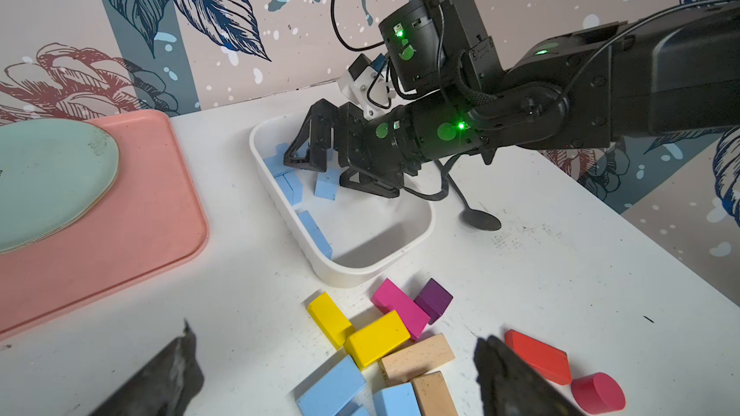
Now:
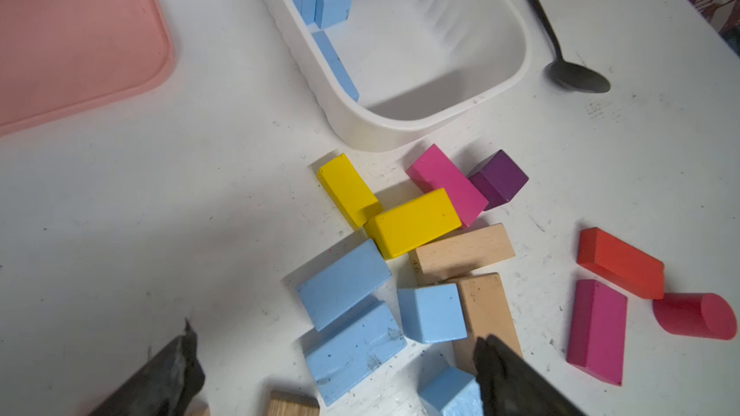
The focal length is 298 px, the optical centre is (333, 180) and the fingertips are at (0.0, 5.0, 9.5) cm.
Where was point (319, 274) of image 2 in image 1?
[312, 386]
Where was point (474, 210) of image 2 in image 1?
[420, 324]
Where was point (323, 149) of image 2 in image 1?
[311, 289]
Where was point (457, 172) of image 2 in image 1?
[405, 297]
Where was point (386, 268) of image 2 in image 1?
[362, 377]
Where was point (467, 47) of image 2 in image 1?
[402, 208]
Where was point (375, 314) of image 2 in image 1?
[356, 415]
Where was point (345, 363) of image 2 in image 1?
out of view
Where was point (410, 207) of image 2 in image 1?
[373, 326]
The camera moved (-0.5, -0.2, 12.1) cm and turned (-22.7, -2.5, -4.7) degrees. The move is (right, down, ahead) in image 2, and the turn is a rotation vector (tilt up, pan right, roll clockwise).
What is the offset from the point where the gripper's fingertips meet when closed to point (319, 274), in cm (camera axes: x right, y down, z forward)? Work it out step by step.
Same point in image 1: (312, 386)
Lens distortion: small, but non-square pixels can throw off triangulation
Estimated depth ≈ 19.4 cm
Right of the camera ≈ -0.9 cm
Down from the camera ≈ 5.7 cm
Offset = (right, down, depth) - fingertips = (-0.9, 5.7, 19.4) - (0.0, 5.0, 9.5) = (-0.9, 0.7, 9.9) cm
Between the fingers? no
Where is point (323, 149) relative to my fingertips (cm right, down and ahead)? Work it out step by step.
Same point in image 1: (311, 289)
Lens distortion: small, but non-square pixels can throw off triangulation
Estimated depth ≈ 23.8 cm
Right of the camera = (x - centre x) × depth / focal length = (323 - 333) × 23.8 / 298 = -0.8 cm
Down from the camera = (y - centre y) × depth / focal length = (149 - 180) × 23.8 / 298 = -2.5 cm
Offset = (right, down, depth) - fingertips = (-0.8, -2.5, 23.8) - (0.0, 5.0, 9.5) = (-0.8, -7.5, 14.3) cm
Between the fingers? no
